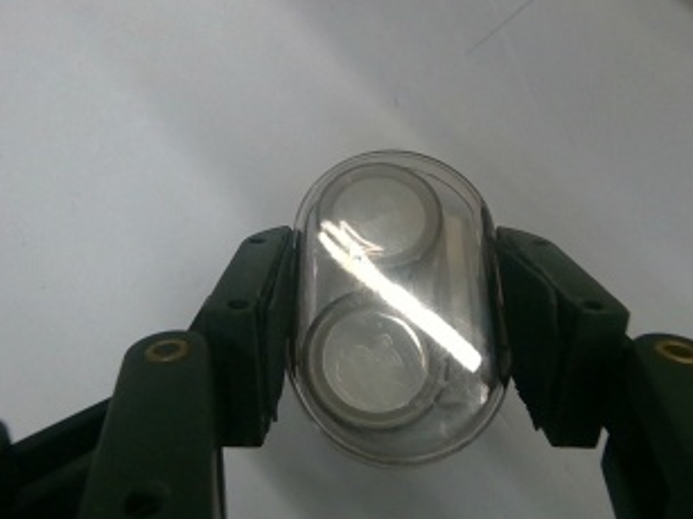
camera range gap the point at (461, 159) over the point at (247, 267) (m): 0.056
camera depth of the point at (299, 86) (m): 0.146
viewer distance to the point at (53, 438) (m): 0.063
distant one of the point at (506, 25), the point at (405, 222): point at (506, 25)
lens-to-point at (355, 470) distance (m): 0.118
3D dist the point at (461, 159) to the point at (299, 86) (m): 0.053
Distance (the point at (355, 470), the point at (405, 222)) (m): 0.066
